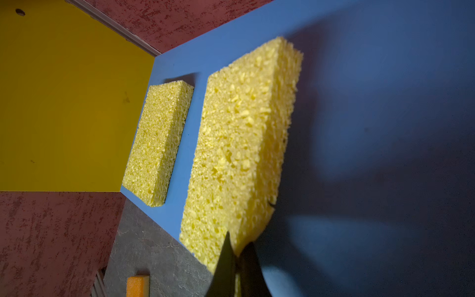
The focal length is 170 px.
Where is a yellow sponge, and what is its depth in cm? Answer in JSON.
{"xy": [149, 169], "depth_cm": 17.3}
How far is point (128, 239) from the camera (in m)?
0.487
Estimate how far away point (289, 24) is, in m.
0.122
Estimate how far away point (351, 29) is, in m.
0.095
